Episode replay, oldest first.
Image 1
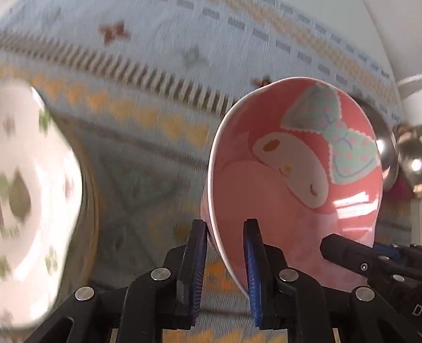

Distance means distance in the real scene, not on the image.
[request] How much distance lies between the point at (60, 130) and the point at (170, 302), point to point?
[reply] 0.140m
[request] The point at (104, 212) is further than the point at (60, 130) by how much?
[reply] 0.044m
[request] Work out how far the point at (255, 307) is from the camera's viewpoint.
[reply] 0.072m
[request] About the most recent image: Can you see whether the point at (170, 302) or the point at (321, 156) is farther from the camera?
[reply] the point at (321, 156)
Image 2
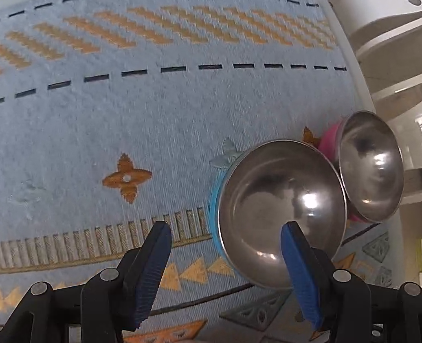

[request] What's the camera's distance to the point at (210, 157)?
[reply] 0.238m
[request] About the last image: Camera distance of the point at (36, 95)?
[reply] 0.197m
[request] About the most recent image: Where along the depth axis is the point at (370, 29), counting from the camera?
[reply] 0.709m
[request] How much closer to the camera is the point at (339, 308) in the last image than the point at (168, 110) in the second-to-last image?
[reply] 0.181m
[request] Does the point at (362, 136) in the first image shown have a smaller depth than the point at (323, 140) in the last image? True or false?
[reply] true
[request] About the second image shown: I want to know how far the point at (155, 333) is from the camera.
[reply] 0.198m
